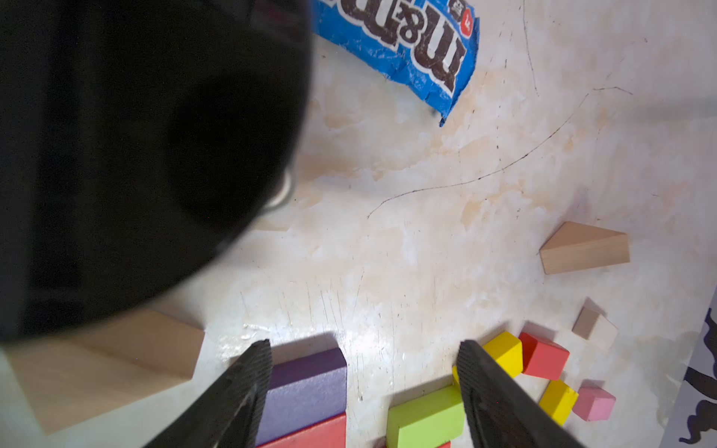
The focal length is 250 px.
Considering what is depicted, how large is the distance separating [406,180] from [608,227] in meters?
0.256

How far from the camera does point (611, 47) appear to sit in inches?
8.21

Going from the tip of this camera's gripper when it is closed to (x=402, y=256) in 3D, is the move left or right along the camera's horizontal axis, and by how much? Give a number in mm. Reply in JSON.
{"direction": "right", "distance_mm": 27}

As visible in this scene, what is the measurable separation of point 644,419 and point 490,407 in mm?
631

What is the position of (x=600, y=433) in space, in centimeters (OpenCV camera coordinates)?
(33.8, 28.9, 35.2)

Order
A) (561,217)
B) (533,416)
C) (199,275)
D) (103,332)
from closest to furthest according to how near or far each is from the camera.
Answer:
(533,416)
(103,332)
(199,275)
(561,217)

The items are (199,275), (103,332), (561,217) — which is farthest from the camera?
(561,217)

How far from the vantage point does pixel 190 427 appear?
0.193ft

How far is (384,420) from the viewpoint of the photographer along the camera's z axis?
0.177 m

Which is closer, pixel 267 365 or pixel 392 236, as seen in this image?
pixel 267 365

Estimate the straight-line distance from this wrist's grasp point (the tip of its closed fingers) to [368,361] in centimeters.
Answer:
7.8

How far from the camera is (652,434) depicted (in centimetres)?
45.8

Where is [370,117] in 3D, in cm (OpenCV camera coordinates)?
(0.6, -4.9, 13.5)

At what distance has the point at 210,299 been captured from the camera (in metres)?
0.119

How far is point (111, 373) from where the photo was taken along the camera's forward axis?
0.286 feet

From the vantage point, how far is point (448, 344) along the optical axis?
0.190 metres

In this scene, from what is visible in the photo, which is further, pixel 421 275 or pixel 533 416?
pixel 421 275

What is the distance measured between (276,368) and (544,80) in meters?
0.253

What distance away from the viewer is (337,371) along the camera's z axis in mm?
138

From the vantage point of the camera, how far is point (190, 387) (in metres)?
0.123

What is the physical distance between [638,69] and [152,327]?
15.91 inches

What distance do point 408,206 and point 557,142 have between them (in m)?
0.146

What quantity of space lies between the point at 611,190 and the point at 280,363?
329mm

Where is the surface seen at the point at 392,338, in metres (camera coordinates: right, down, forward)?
(0.022, 0.077, 0.168)

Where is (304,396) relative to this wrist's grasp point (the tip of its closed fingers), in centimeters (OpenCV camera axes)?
(-3.0, 4.0, 3.8)

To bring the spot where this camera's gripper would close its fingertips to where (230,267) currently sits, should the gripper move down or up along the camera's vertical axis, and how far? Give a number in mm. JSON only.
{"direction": "up", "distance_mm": 27}
